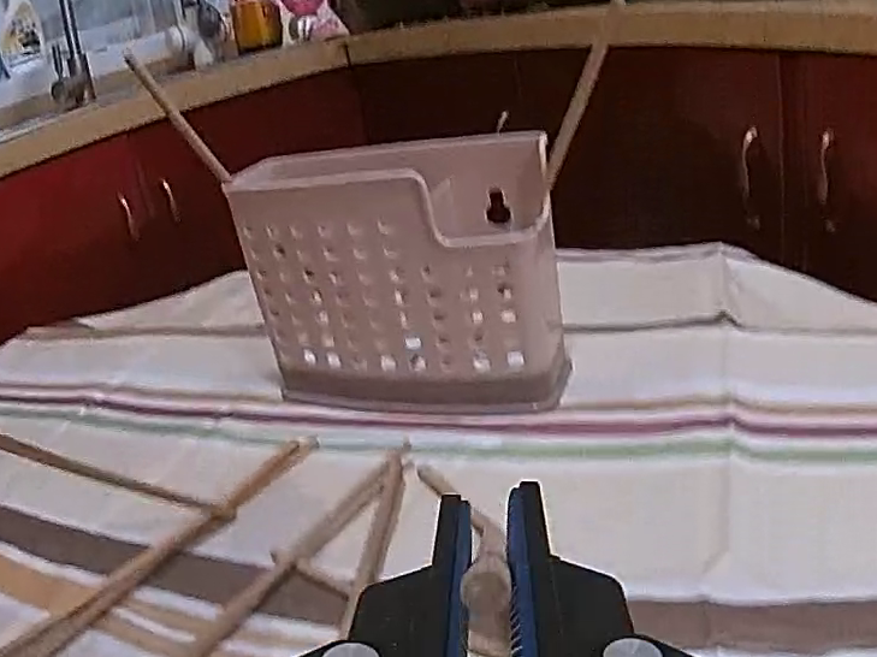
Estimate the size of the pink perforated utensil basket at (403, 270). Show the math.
True size ≈ 15.4 cm
Opposite edges: (384, 146), (410, 403)
Apparent size = sqrt((410 - 384)^2 + (403 - 146)^2) = 258 px
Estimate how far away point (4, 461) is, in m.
0.448
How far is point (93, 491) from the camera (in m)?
0.401
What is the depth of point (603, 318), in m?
0.527
